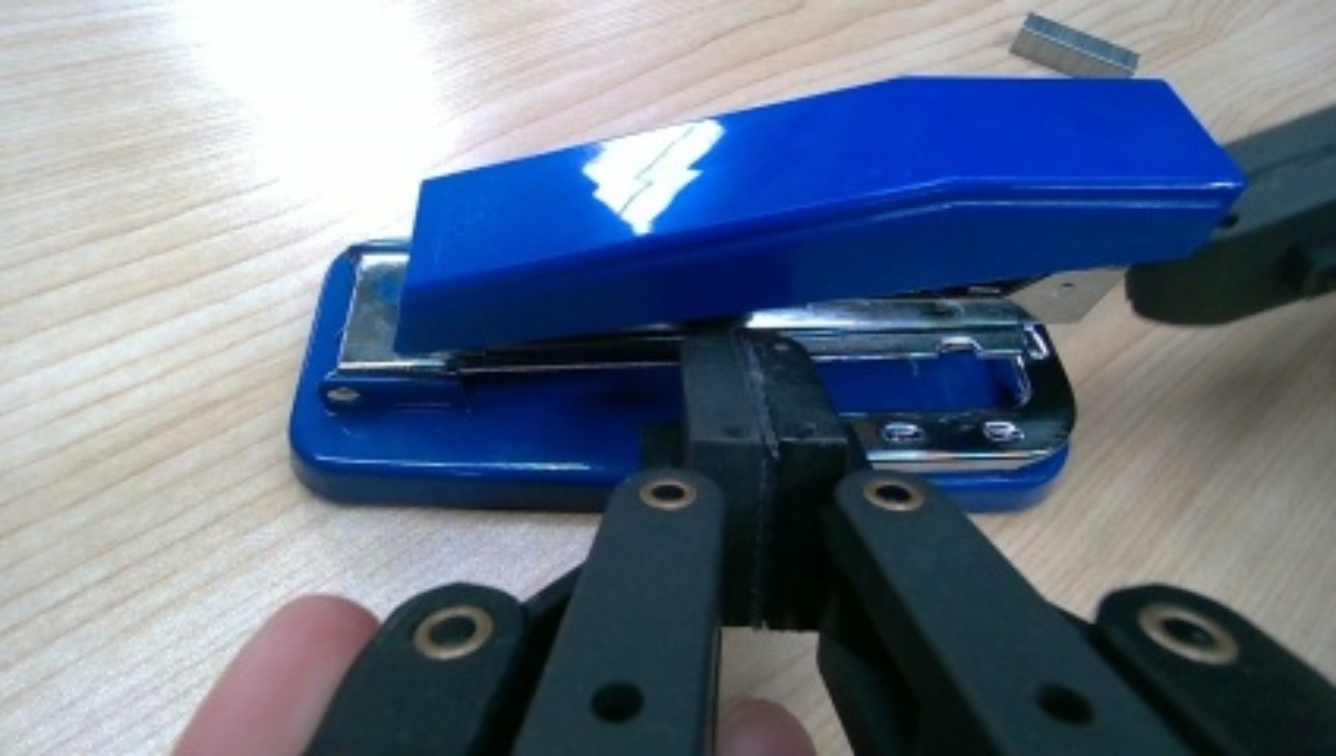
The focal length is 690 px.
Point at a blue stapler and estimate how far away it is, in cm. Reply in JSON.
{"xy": [836, 222], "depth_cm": 8.5}
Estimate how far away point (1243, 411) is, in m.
0.145
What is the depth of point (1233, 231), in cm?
10.1
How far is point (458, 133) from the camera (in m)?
0.163
